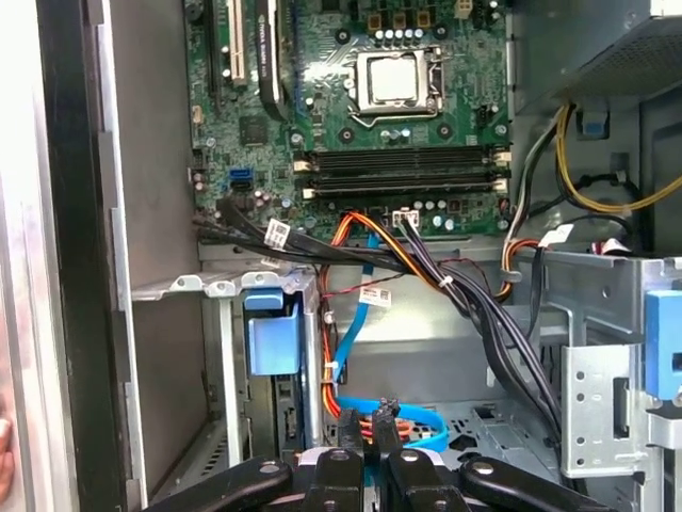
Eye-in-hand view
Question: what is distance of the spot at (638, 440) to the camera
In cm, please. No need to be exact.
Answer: 19

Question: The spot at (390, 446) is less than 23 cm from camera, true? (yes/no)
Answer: Yes.

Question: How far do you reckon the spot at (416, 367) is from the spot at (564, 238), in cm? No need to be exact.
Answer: 16

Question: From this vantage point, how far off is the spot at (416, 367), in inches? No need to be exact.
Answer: 14

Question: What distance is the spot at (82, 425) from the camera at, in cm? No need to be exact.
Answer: 18

